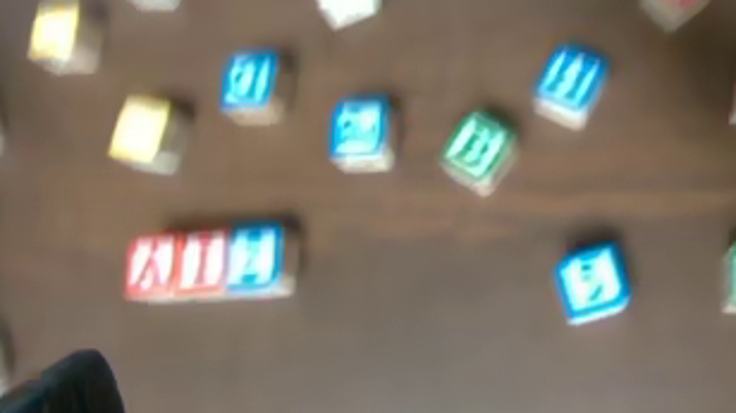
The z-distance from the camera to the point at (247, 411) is 46 cm.
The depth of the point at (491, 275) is 44 cm.
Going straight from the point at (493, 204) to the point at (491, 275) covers 4 cm.
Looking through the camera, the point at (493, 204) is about 45 cm away.
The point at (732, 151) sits 42 cm from the camera.
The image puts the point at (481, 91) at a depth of 47 cm.
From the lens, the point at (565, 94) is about 42 cm away.
